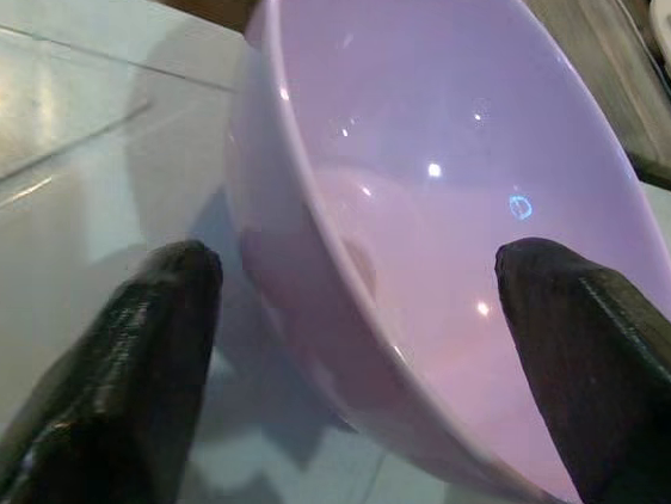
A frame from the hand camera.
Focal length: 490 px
Looking through the camera, the surface at column 210, row 26 is about 15.4 cm away.
Looking through the camera, the surface at column 455, row 423 is about 6.4 cm away.
Looking through the camera, the surface at column 416, row 415 is about 7.5 cm away.
